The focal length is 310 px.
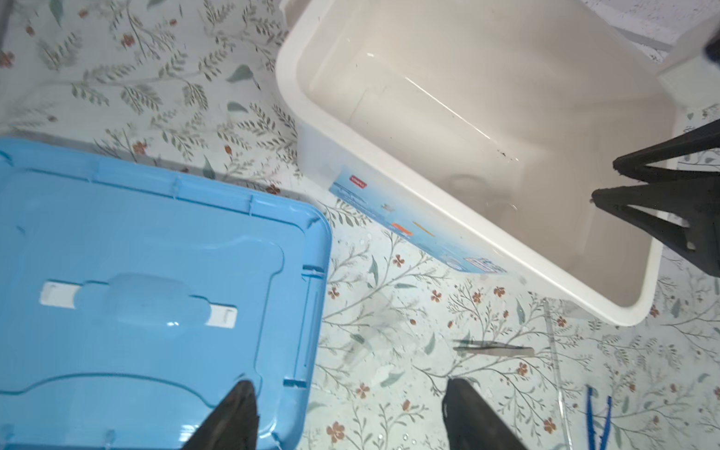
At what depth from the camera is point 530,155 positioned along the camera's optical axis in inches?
17.53

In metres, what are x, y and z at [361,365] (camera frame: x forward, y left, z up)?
(0.348, 0.000, -0.145)

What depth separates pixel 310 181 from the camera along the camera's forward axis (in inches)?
14.27

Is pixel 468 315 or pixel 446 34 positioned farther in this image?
pixel 468 315

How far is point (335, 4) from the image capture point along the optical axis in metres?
0.215

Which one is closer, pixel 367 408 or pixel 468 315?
pixel 367 408

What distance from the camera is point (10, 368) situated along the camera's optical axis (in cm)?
25.8

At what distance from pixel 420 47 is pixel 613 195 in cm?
25.7

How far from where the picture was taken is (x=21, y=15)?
301 mm

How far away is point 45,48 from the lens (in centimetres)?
30.3

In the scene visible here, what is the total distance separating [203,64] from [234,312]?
0.259 meters

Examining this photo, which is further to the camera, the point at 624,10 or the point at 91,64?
the point at 624,10

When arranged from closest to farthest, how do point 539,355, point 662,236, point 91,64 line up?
1. point 662,236
2. point 91,64
3. point 539,355

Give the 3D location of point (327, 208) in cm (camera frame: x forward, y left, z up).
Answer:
(36.3, 4.0, 1.9)

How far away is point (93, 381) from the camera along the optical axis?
0.897 feet

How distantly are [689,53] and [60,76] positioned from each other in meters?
0.479

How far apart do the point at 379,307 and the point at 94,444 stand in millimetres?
284

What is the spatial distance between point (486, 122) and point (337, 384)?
36.7 centimetres

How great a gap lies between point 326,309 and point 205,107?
24.8cm

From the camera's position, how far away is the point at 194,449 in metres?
0.067

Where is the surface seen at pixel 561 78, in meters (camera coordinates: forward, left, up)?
(0.334, -0.215, 0.148)

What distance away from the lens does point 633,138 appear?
317 millimetres

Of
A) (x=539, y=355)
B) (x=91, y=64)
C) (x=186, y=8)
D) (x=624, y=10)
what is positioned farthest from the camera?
(x=624, y=10)
